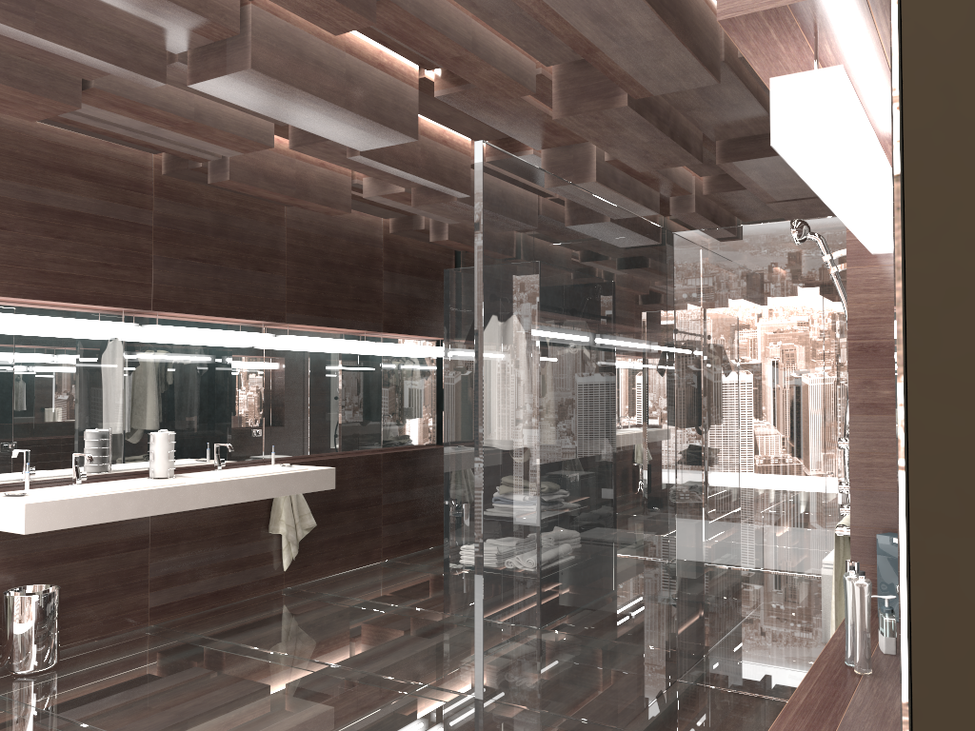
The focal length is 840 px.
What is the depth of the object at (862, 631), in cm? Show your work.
Edges: (862, 574), (862, 675)
Real span ≈ 16.9 cm
Span in pixels = 675 - 574 = 101 px
Distance from the camera = focal length * real span / span in pixels = 840 * 16.9 / 101 = 140.6 cm
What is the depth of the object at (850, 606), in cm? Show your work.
Edges: (852, 560), (847, 665)
Real span ≈ 18.2 cm
Span in pixels = sqrt((852 - 847)^2 + (665 - 560)^2) = 105 px
Distance from the camera = focal length * real span / span in pixels = 840 * 18.2 / 105 = 145.6 cm
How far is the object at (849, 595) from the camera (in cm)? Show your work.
Edges: (854, 561), (847, 623)
Real span ≈ 12.5 cm
Span in pixels = sqrt((854 - 847)^2 + (623 - 561)^2) = 62 px
Distance from the camera = focal length * real span / span in pixels = 840 * 12.5 / 62 = 169.4 cm
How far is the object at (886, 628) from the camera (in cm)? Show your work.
Edges: (887, 595), (887, 654)
Real span ≈ 10.9 cm
Span in pixels = 654 - 595 = 59 px
Distance from the camera = focal length * real span / span in pixels = 840 * 10.9 / 59 = 155.2 cm
